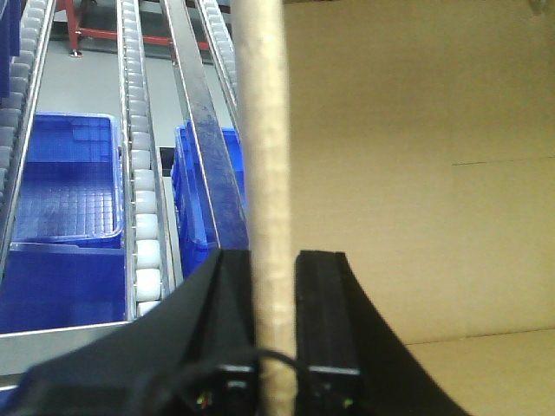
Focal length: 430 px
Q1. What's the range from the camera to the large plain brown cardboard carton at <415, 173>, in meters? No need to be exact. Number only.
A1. 0.31

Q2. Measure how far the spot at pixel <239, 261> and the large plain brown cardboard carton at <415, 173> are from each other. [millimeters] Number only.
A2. 231

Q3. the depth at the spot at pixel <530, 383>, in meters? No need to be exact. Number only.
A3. 0.26

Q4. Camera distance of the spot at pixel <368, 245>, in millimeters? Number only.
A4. 301

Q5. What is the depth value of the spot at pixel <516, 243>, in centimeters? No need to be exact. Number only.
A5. 32

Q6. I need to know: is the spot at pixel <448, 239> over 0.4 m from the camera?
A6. no

